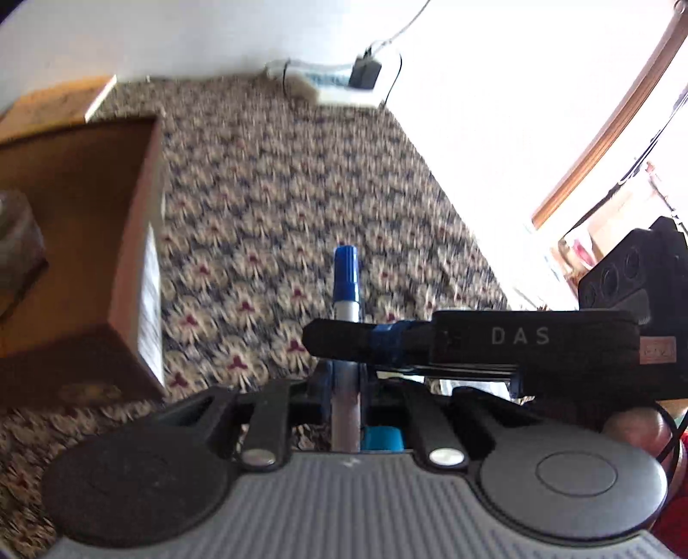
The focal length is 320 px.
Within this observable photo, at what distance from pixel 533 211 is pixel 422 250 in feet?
3.951

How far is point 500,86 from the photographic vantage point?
704 millimetres

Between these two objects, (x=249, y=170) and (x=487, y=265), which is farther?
(x=487, y=265)

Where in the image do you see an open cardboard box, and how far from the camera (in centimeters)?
(86, 267), 21.6 centimeters

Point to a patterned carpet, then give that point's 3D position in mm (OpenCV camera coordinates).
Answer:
(291, 193), at (-75, -108, 359)

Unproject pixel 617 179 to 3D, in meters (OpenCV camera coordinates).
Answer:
(1.321, -0.537, 1.141)

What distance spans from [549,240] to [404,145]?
129.5 cm

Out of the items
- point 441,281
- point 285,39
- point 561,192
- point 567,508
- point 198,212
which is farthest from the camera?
point 561,192

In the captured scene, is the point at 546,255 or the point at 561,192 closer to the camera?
the point at 546,255

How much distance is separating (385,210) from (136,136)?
298 mm

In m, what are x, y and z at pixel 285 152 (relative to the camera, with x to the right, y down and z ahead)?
(-0.095, -0.181, 0.402)

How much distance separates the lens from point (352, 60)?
0.563m

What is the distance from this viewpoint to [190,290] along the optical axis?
25.1 centimetres

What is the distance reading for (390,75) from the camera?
2.017 feet

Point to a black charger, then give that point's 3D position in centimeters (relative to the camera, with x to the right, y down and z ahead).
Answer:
(363, 73), at (1.4, -39.5, 50.1)

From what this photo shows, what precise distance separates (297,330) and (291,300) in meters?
0.030

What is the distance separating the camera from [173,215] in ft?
0.939

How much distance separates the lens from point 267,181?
1.179 ft

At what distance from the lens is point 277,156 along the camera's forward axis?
39.2 centimetres

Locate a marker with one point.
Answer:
(345, 276)

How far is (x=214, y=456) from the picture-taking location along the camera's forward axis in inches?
2.24
